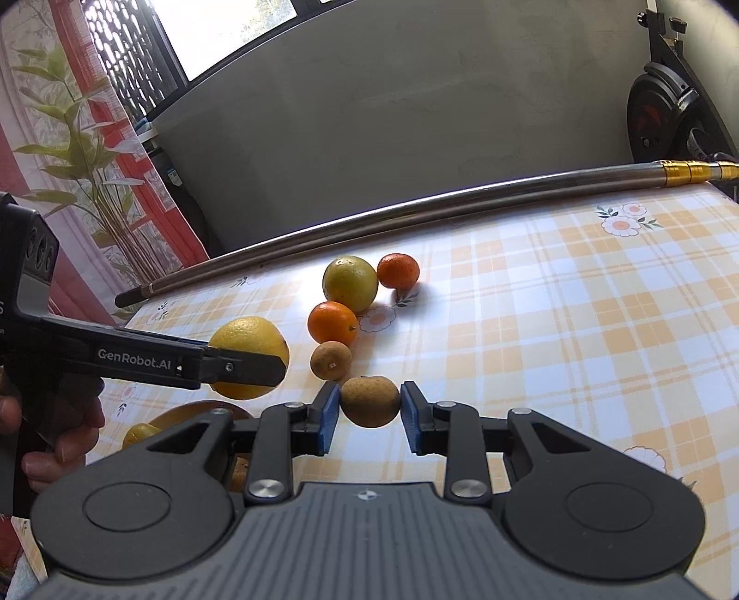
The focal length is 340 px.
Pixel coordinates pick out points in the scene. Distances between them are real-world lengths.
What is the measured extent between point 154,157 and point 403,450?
1767 mm

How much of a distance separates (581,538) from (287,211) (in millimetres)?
1638

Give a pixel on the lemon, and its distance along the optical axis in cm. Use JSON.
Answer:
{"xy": [245, 337], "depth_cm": 21.0}

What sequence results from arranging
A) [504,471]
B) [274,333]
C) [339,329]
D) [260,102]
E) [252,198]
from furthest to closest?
[252,198] → [260,102] → [339,329] → [274,333] → [504,471]

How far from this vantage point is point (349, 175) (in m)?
1.379

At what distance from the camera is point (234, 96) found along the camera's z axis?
1.211m

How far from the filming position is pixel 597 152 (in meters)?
1.033

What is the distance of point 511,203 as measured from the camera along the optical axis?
0.332 metres

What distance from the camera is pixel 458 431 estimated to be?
0.082 metres

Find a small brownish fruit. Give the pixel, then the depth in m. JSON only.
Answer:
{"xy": [370, 400], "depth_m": 0.128}

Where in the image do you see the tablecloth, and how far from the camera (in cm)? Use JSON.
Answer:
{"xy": [578, 346], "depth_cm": 18.2}

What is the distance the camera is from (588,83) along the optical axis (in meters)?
0.875

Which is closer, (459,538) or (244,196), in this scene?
(459,538)

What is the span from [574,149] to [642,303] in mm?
1237

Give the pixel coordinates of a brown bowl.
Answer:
(185, 413)

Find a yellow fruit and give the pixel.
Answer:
[139,436]

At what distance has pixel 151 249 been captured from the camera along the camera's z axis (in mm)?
868

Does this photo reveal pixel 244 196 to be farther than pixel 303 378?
Yes

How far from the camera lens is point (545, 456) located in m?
0.063

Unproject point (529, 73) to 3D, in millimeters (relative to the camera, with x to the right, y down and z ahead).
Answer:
(586, -837, 933)

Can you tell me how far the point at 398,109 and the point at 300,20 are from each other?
59.0 centimetres

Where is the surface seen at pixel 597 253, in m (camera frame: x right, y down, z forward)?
(0.187, -0.043, 0.233)
